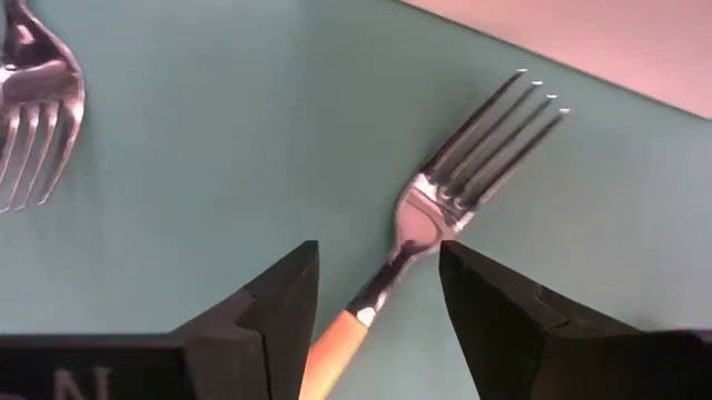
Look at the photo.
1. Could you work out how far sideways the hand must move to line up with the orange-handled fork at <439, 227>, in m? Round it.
0.02 metres to the right.
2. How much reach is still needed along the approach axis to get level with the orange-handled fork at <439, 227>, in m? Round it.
Approx. 0.02 metres.
